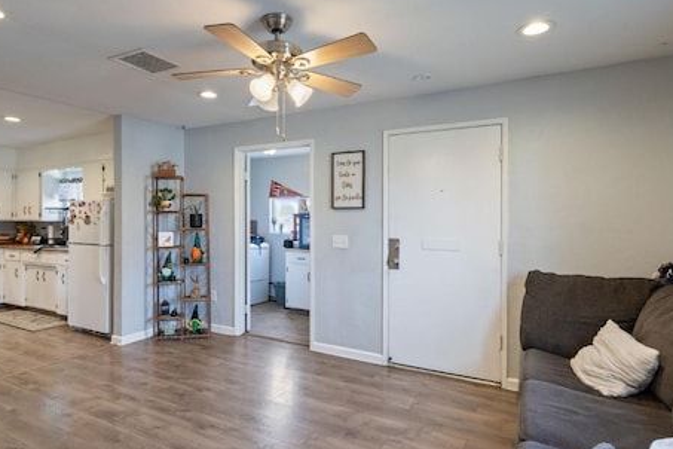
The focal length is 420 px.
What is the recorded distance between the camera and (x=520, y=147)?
3.33 meters

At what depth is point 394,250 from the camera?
3797 mm

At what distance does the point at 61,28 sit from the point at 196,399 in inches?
101

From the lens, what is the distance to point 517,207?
3335mm

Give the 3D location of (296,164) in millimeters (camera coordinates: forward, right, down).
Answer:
(6710, -664, -965)

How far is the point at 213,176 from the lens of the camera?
15.7 feet

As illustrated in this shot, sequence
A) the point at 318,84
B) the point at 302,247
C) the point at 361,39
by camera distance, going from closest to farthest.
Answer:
the point at 361,39 → the point at 318,84 → the point at 302,247

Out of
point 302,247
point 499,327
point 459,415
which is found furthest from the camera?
point 302,247

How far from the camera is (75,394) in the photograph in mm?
3002

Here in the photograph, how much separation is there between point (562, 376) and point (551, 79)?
2.13 m

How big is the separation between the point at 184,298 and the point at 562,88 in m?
4.14

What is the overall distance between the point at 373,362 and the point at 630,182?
96.7 inches

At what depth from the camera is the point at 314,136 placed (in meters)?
4.15

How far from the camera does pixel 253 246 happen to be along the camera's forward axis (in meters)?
6.47

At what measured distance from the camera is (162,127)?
4.73 meters

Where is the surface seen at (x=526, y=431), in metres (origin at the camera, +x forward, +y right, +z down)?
(1.73, 0.77, 0.84)

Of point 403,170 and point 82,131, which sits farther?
point 82,131

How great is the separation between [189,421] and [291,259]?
3.52m

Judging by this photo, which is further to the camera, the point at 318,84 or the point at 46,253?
the point at 46,253

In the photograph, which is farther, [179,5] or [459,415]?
[459,415]

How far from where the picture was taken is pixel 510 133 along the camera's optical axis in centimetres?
336

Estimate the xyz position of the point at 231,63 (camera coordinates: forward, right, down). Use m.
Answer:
(2.87, -0.74, -1.12)

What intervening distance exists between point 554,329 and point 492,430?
0.76 m
